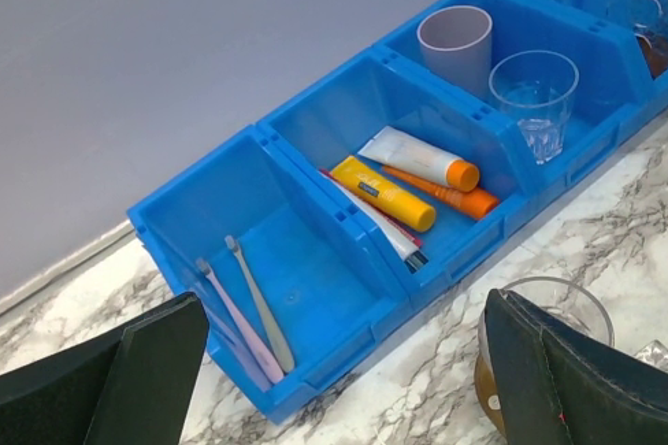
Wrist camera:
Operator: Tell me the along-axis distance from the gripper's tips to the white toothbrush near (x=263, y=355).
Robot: 156 millimetres forward.
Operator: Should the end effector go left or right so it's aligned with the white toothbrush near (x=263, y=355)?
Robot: Left, I think.
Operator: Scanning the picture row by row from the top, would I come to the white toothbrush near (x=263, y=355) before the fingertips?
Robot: No.
